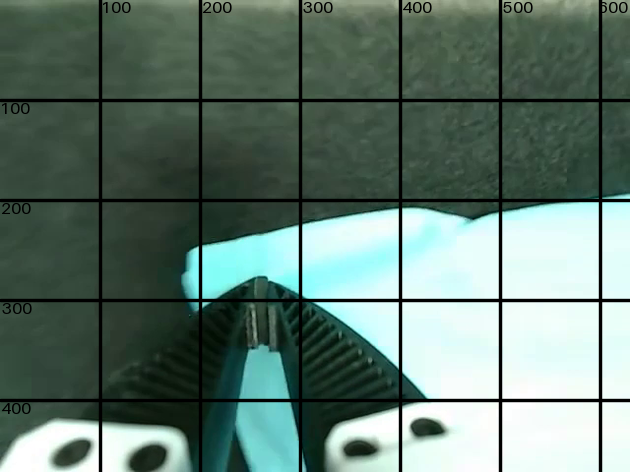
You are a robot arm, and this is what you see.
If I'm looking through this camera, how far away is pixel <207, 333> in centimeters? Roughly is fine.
11 cm
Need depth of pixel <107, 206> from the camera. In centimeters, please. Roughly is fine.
13 cm
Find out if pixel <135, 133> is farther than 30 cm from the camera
no
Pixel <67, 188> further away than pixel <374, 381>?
yes
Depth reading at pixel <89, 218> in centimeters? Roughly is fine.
13 cm
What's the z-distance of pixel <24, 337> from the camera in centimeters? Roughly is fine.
14 cm
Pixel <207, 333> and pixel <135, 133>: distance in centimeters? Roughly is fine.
6 cm
